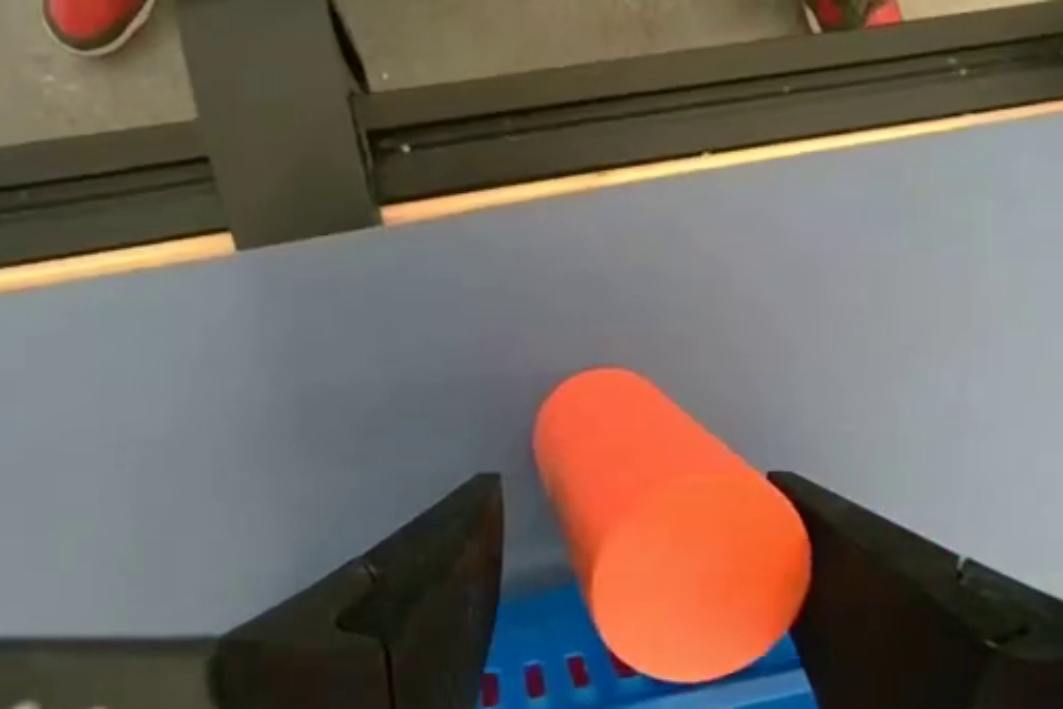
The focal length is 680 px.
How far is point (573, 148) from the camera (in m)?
0.133
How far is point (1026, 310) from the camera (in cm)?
15.3
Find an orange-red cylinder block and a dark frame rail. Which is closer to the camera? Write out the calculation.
Orange-red cylinder block: at (668, 516), depth ≈ 8.0 cm
Dark frame rail: at (733, 95), depth ≈ 13.7 cm
Comparison: 8.0 < 13.7
Answer: orange-red cylinder block
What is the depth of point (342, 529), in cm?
13.1
